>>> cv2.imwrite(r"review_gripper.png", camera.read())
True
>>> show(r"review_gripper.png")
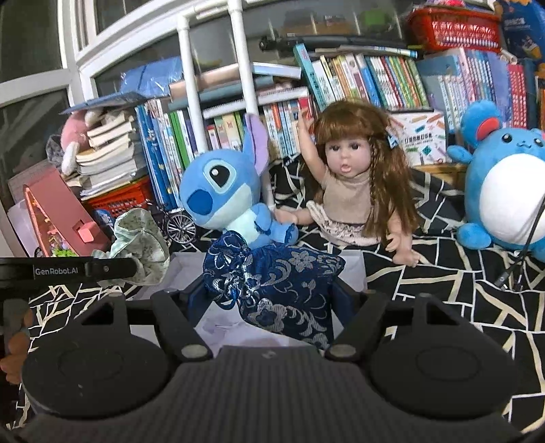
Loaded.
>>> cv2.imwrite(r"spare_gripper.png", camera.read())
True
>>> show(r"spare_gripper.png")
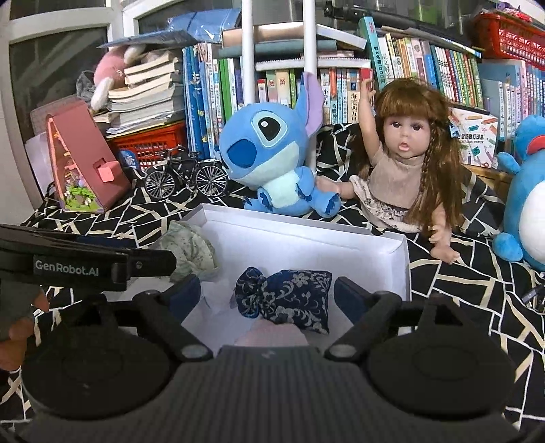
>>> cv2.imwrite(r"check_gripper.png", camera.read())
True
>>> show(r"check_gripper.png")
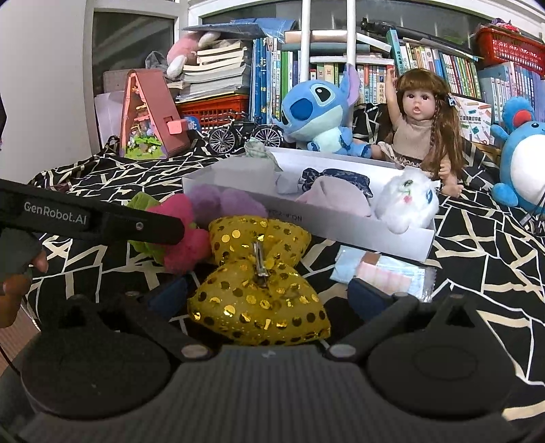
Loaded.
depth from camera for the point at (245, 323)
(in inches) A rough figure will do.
5 in
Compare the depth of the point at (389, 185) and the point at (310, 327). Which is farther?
The point at (389, 185)
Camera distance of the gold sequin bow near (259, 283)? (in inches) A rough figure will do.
6 in
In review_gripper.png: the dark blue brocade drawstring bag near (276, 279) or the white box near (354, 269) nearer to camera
The dark blue brocade drawstring bag
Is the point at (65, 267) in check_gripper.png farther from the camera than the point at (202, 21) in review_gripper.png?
No
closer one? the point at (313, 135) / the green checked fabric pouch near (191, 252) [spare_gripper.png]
The green checked fabric pouch near (191, 252)
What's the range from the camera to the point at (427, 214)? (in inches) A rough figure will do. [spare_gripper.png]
12 in
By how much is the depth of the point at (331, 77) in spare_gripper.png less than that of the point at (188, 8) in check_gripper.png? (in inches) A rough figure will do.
14 in
